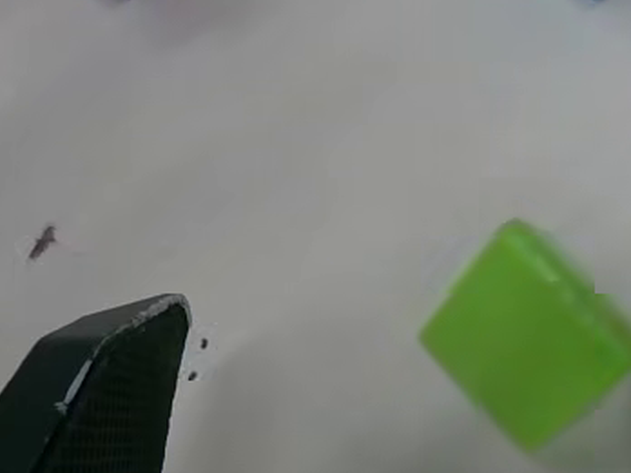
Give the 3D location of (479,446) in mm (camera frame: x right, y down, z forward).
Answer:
(27, 35, 116)

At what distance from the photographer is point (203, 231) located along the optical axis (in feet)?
0.458

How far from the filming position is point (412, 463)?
11.6 cm

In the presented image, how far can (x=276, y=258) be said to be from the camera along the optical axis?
0.136 meters

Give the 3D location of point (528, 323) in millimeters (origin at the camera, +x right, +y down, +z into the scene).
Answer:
(33, 13, 108)

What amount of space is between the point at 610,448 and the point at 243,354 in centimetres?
6.4

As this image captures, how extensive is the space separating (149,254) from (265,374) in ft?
0.110

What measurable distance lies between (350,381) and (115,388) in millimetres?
56

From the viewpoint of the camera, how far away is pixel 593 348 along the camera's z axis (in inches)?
3.95

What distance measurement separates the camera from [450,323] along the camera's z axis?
12.0cm

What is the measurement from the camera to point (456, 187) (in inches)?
5.52

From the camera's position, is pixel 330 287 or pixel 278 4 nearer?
pixel 330 287

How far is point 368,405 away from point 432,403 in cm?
1.1

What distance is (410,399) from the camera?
12.1 cm

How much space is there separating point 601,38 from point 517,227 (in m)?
0.074

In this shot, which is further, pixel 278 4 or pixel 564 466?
pixel 278 4

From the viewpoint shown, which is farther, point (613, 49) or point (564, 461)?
point (613, 49)

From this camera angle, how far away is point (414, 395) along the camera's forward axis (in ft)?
0.399

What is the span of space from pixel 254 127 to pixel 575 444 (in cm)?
8.8

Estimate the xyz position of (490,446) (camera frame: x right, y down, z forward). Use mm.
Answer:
(29, 35, 116)

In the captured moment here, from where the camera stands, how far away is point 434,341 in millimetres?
123
